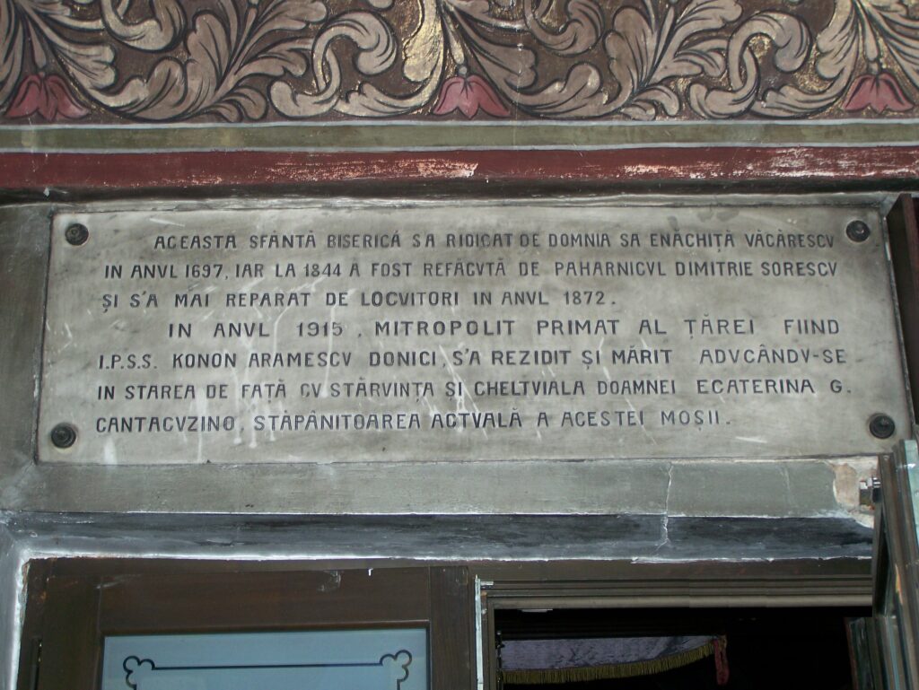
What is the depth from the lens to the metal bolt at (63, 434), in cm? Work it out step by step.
Edges: (49, 436), (77, 436)
True span across the view ≈ 4.2 cm
Apparent span = 77 − 49 = 28 px
Focal length ≈ 1570 px
Distance = focal length × true span ÷ apparent span = 1570 × 4.2 ÷ 28 = 235.5 cm
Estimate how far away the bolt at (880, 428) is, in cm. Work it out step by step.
Edges: (868, 426), (895, 426)
True span across the view ≈ 4.3 cm
Apparent span = 895 − 868 = 27 px
Distance = focal length × true span ÷ apparent span = 1570 × 4.3 ÷ 27 = 250.0 cm
